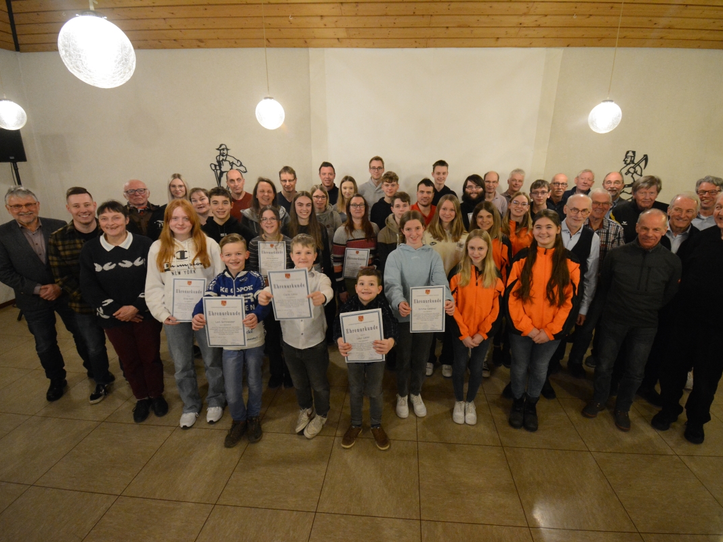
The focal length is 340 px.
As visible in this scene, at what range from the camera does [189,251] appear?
2535mm

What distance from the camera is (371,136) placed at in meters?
5.30

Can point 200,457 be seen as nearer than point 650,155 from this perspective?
Yes

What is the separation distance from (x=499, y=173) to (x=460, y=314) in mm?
3648

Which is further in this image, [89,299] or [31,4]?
[31,4]

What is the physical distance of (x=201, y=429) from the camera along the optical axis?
2734 mm

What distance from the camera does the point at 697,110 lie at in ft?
15.8

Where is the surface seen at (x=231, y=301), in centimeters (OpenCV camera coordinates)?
(-86, 20, 228)

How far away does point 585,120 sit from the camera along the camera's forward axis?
4972 millimetres

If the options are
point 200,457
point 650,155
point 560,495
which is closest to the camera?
point 560,495

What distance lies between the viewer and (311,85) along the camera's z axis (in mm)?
5201

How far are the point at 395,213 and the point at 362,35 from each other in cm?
317

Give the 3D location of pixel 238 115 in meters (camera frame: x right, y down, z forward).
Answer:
(-1.94, -2.48, 5.43)

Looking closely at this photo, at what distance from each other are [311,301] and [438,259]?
1.00 m

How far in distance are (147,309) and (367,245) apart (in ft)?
6.23

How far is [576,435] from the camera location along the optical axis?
2.56m

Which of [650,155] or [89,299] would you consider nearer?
[89,299]

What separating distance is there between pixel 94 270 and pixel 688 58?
7.72 meters

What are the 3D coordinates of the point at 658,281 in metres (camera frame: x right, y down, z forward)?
(2.18, 0.08, 2.35)

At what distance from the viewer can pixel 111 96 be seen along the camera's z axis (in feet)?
18.1

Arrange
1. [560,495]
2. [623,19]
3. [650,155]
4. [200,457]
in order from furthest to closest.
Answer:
[650,155] → [623,19] → [200,457] → [560,495]

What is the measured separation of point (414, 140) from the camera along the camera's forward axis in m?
5.25

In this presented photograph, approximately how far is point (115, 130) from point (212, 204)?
3.95 m
